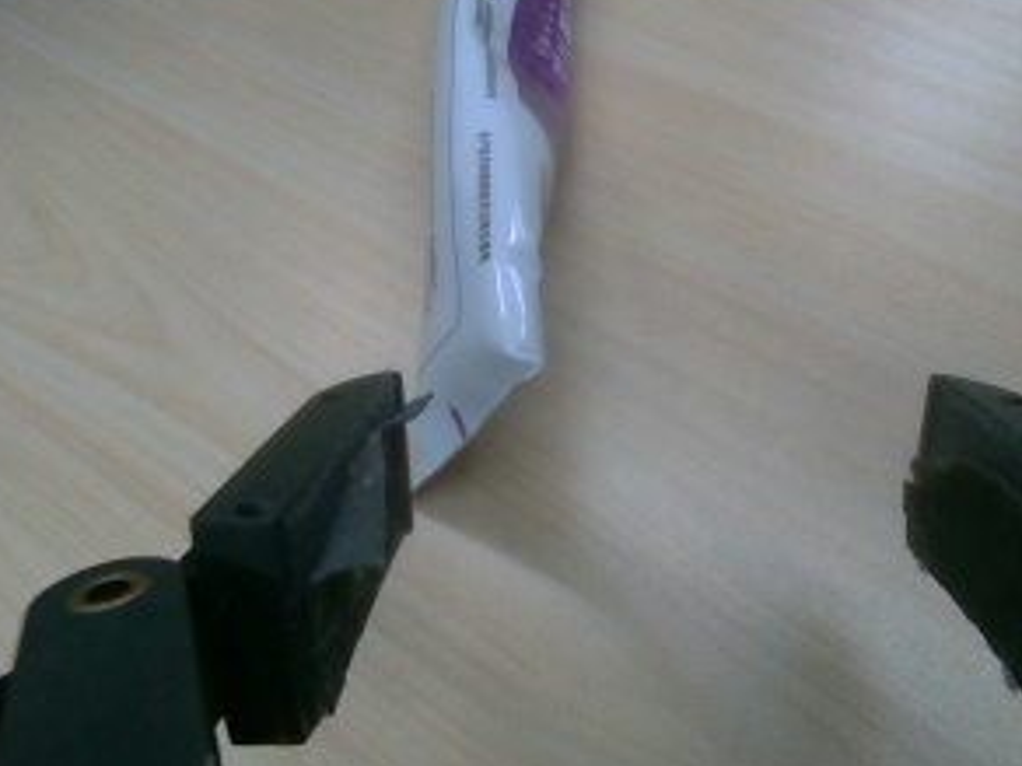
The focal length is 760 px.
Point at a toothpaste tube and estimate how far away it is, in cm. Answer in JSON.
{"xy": [505, 8], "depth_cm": 17.4}
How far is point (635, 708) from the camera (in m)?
0.125
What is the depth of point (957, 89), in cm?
19.2
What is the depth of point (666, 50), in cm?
20.7
